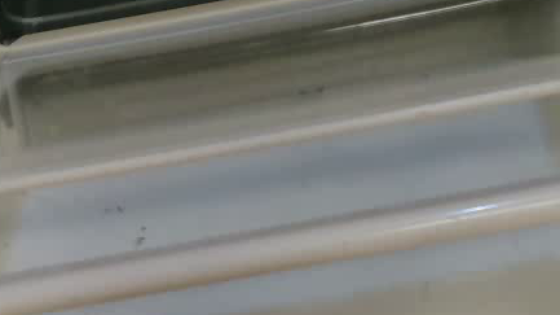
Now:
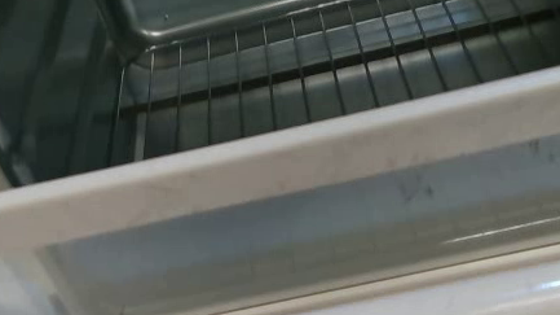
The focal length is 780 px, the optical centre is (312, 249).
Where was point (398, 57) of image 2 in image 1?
out of view
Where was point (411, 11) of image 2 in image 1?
out of view
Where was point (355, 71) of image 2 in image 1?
out of view
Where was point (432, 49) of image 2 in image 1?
out of view
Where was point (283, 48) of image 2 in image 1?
out of view
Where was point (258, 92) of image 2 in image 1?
out of view
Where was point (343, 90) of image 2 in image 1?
out of view
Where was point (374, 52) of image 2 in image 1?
out of view
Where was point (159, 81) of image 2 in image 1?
out of view
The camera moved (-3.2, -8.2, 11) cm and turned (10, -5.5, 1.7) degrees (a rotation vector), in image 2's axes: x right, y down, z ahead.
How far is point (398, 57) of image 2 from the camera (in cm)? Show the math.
Match in image 1: out of view, so can't triangulate
Depth ≈ 58.5 cm
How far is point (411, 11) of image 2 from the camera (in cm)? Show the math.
Match in image 1: out of view, so can't triangulate
Depth ≈ 60.8 cm
